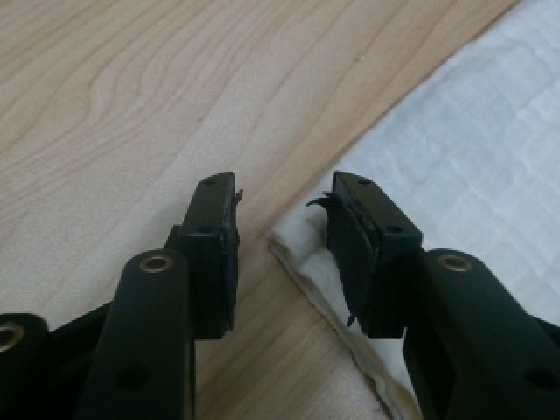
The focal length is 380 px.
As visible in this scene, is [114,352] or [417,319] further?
[417,319]

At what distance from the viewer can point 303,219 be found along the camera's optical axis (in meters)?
0.115

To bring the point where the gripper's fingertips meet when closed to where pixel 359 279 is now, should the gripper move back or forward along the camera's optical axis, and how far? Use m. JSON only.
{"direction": "back", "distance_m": 0.030}

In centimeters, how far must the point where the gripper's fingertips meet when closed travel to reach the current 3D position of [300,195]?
1.3

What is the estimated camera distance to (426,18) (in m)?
0.149

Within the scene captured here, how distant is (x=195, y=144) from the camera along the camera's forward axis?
0.392ft

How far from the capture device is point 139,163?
0.376 feet

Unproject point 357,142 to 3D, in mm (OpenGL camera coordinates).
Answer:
(26, 22, -128)

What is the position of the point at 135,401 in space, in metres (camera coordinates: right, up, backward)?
(-0.018, -0.024, -0.045)

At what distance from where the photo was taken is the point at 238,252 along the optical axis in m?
0.111

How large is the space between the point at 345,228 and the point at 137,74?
8.7 centimetres

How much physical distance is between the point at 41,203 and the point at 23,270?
2.0cm

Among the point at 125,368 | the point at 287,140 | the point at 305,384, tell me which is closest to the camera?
the point at 125,368

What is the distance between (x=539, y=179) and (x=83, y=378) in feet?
0.477

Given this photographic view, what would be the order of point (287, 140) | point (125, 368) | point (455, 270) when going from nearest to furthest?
point (125, 368)
point (455, 270)
point (287, 140)

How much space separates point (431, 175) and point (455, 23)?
0.222 ft

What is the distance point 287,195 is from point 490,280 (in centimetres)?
6.3

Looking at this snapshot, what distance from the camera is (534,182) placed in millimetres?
132

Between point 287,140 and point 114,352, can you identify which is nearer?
point 114,352

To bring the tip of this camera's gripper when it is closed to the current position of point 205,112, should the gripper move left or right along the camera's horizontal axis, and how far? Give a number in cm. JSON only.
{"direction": "left", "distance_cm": 2.8}

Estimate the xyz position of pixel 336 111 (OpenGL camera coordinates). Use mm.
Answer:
(19, 34, -130)

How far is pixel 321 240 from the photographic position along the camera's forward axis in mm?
111

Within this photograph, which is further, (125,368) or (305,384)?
(305,384)

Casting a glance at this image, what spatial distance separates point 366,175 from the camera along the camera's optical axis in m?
0.124

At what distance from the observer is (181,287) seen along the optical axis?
0.065 metres

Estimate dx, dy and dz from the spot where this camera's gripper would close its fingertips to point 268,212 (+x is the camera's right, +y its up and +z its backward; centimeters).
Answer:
(-0.7, 0.6, -0.3)

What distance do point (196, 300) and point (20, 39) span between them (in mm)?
114
